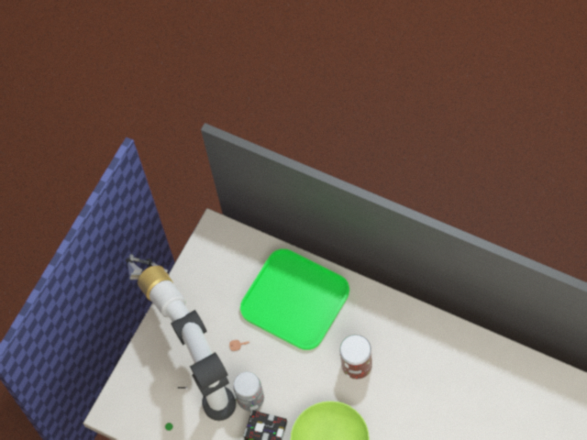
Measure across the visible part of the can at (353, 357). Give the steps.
Actual span ≈ 7.2 cm
Opposite edges: (340, 357), (371, 357)
Apparent span = 371 - 340 = 31 px
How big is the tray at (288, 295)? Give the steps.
Actual span ≈ 22.1 cm
Opposite edges: (255, 278), (334, 319)
Apparent span = √((334 - 255)² + (319 - 278)²) = 89 px
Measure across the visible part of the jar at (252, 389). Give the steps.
Actual span ≈ 6.1 cm
Opposite edges: (236, 394), (261, 387)
Apparent span = √((261 - 236)² + (394 - 387)²) = 26 px
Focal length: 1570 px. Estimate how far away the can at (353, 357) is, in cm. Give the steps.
Depth = focal length · actual span / apparent span = 1570 · 7.2 / 31 = 364.6 cm
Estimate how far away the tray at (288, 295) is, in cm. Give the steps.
Depth = focal length · actual span / apparent span = 1570 · 22.1 / 89 = 389.9 cm
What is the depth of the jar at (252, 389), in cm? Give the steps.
Depth = focal length · actual span / apparent span = 1570 · 6.1 / 26 = 368.3 cm
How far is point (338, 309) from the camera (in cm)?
377.6
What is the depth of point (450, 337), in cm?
374.3
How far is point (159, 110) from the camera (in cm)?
487.0
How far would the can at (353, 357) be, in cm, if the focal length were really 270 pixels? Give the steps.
Depth = focal length · actual span / apparent span = 270 · 7.2 / 31 = 62.7 cm
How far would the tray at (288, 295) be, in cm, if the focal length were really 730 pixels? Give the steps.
Depth = focal length · actual span / apparent span = 730 · 22.1 / 89 = 181.3 cm
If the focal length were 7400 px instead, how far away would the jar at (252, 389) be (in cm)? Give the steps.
Depth = focal length · actual span / apparent span = 7400 · 6.1 / 26 = 1736.2 cm
